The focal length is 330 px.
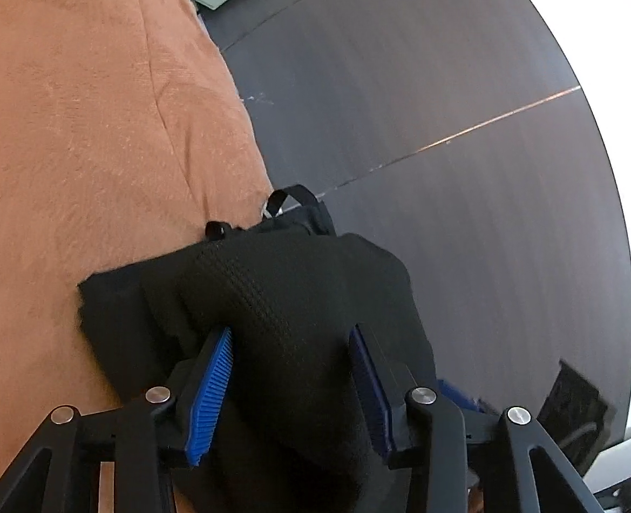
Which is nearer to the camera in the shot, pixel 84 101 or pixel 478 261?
pixel 84 101

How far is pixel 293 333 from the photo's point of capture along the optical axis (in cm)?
11.2

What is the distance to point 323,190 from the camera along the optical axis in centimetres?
105.2

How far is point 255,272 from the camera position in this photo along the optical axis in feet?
0.387

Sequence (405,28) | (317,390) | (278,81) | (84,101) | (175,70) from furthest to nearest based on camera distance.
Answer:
(278,81), (405,28), (175,70), (84,101), (317,390)

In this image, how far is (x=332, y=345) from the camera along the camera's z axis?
11.7 cm

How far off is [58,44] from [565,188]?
1110 mm

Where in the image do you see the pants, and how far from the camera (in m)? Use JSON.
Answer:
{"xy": [286, 302], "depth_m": 0.117}

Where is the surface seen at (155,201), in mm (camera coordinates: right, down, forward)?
(-93, -31, 175)

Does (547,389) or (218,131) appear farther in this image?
(547,389)

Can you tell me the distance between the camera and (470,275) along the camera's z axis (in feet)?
3.106

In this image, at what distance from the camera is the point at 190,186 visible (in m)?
0.205

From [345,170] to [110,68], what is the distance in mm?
890

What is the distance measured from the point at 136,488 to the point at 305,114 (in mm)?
1080

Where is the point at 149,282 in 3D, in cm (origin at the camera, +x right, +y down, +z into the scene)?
(-7.1, 1.2, 12.9)

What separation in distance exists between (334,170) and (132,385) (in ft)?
3.181

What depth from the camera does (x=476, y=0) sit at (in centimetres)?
69.5

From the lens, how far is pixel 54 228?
11.4 cm
